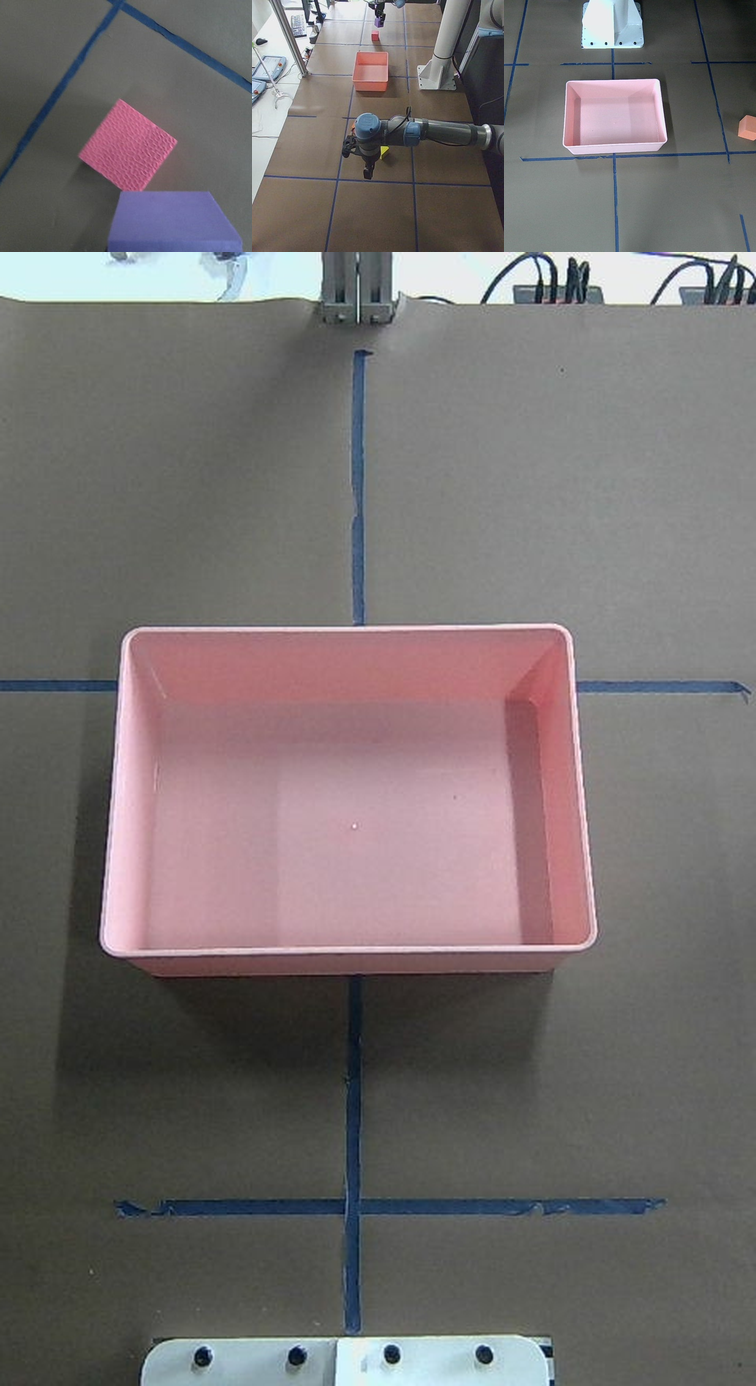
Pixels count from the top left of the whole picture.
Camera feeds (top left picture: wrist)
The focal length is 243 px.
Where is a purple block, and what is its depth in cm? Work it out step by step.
Pixel: (170, 223)
Edges: (112, 221), (229, 221)
Apparent size = 229 − 112 = 117 px
Actual size ≈ 6.1 cm
Distance = focal length × actual size ÷ apparent size = 243 × 6.1 ÷ 117 = 12.7 cm
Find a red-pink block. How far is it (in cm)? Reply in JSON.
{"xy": [129, 152], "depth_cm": 20.2}
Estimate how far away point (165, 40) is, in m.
0.27
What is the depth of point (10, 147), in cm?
27.0
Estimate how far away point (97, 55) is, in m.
0.27
